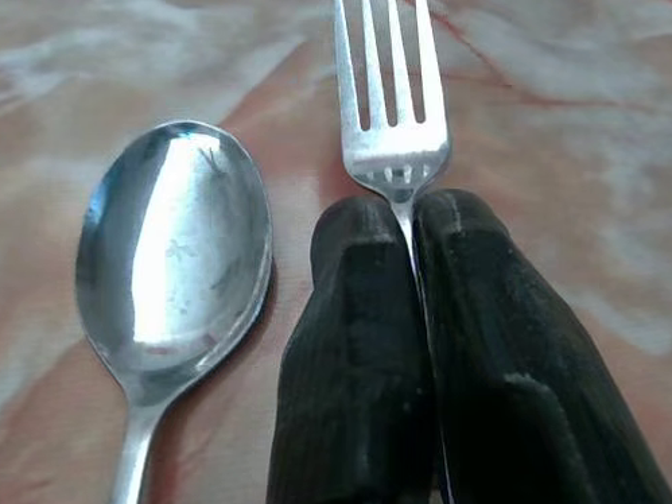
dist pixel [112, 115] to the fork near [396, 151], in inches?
roughly 3.4 inches
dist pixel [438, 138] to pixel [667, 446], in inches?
roughly 3.2 inches
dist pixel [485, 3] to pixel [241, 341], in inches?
roughly 6.3 inches
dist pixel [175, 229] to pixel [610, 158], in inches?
roughly 4.7 inches
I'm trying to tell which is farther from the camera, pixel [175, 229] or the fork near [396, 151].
the fork near [396, 151]
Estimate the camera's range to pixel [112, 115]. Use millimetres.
roughly 159 millimetres
